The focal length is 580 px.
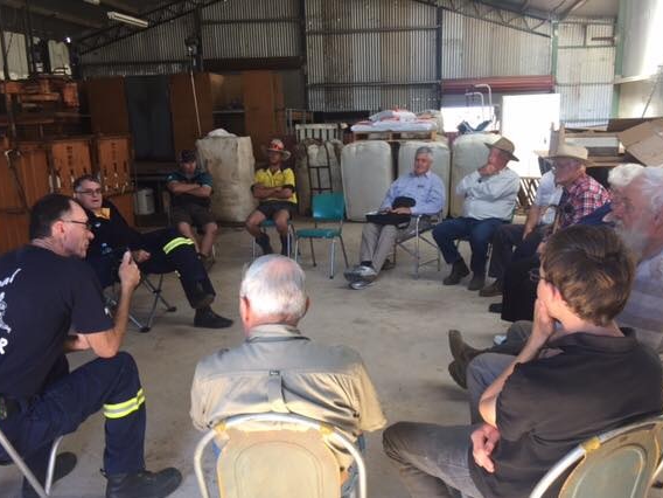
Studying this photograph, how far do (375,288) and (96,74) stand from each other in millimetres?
13553

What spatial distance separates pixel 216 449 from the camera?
1.72 meters

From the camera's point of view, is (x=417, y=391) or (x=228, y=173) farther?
(x=228, y=173)

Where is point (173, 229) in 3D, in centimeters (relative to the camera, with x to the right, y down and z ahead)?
(-110, -13, 407)

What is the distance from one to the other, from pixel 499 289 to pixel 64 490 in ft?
10.7

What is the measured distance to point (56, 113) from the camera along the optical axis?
524 centimetres

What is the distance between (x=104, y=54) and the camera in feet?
50.9

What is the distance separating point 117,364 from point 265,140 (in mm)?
8101

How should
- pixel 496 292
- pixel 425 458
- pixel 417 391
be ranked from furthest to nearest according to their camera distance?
pixel 496 292, pixel 417 391, pixel 425 458

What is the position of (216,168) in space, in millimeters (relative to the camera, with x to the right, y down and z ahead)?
(-1542, -1073, 7818)

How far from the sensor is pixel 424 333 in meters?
3.81

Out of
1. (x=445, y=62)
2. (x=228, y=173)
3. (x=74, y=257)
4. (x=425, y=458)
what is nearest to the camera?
(x=425, y=458)

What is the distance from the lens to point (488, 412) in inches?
58.6

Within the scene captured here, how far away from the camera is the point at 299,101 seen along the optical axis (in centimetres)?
1483

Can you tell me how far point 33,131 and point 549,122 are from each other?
8.74 metres

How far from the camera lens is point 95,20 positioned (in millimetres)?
14694

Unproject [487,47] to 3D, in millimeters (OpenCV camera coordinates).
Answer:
(3939, -5087, 14572)

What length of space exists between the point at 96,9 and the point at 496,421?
49.9 ft

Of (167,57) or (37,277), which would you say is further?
(167,57)

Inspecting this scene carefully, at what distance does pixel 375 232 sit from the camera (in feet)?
16.6

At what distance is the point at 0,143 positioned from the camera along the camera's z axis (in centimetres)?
486

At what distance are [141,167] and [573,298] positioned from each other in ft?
28.6
